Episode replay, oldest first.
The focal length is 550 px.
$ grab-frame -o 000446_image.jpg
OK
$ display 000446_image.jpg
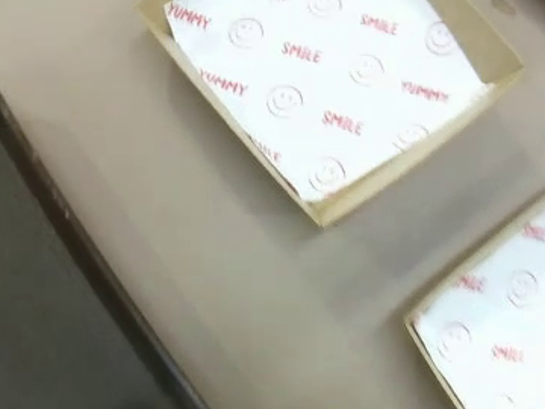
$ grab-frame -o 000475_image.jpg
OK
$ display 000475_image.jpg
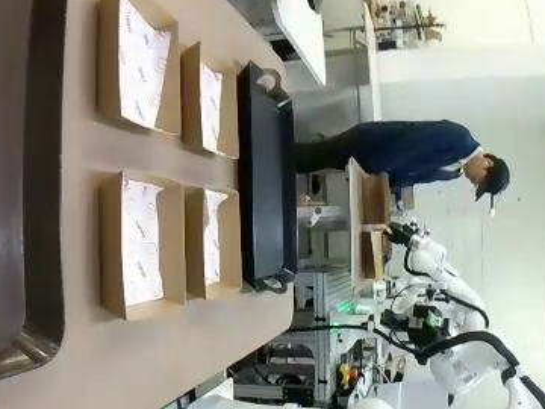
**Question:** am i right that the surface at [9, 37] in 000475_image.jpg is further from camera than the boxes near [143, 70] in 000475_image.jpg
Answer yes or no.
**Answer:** no

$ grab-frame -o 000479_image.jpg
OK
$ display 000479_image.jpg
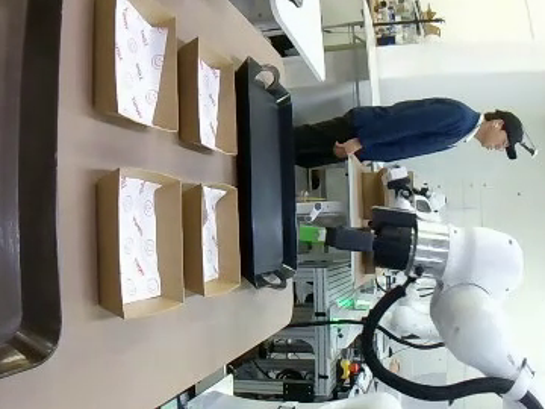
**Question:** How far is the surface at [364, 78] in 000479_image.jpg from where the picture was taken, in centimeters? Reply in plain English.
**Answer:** The depth of the surface at [364, 78] in 000479_image.jpg is 399.1 centimeters.

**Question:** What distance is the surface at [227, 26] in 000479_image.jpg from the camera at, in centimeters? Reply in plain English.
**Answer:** The surface at [227, 26] in 000479_image.jpg lies at roughly 85.8 centimeters from the camera.

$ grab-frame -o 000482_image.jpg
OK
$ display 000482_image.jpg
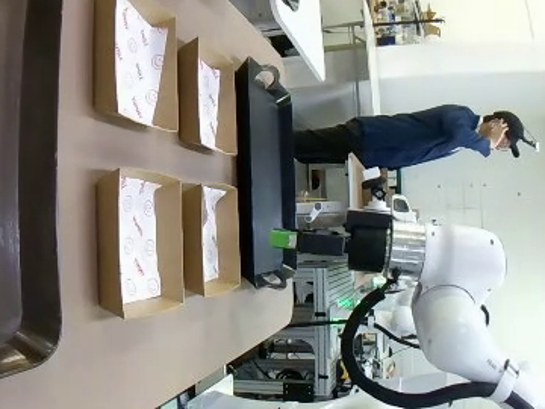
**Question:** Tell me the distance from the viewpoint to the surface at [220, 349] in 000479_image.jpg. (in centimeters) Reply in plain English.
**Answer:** The depth of the surface at [220, 349] in 000479_image.jpg is 77.6 centimeters.

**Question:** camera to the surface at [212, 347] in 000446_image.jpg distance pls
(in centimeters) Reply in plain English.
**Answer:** The distance from the camera to the surface at [212, 347] in 000446_image.jpg is 24.7 centimeters.

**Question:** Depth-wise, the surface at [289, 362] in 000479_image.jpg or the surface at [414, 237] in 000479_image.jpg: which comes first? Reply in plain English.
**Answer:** The nearer to the camera, of the surface at [289, 362] in 000479_image.jpg and the surface at [414, 237] in 000479_image.jpg, is the surface at [414, 237] in 000479_image.jpg.

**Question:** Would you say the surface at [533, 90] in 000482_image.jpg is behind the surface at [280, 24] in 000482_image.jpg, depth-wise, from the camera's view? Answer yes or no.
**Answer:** yes

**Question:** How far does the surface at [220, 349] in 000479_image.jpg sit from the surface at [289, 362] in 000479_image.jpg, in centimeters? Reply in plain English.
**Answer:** The actual distance between the surface at [289, 362] in 000479_image.jpg and the surface at [220, 349] in 000479_image.jpg is close to 182.8 centimeters.

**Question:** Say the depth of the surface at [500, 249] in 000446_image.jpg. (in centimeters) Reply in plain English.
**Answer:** From the lens, the surface at [500, 249] in 000446_image.jpg is about 25.4 centimeters away.

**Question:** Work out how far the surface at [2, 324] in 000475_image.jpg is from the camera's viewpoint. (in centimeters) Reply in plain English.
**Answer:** Looking through the camera, the surface at [2, 324] in 000475_image.jpg is about 36.7 centimeters away.

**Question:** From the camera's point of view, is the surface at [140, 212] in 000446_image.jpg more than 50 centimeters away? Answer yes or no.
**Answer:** no

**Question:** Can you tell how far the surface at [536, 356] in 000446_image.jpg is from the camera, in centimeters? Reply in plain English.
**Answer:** Seen from the camera, the surface at [536, 356] in 000446_image.jpg lies at a depth of 24.4 centimeters.

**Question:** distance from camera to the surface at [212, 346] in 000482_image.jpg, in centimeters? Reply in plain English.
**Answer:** The surface at [212, 346] in 000482_image.jpg has a depth from the camera of 74.5 centimeters.

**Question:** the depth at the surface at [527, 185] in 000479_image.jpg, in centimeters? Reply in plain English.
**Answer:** The distance from the camera to the surface at [527, 185] in 000479_image.jpg is 461.1 centimeters.

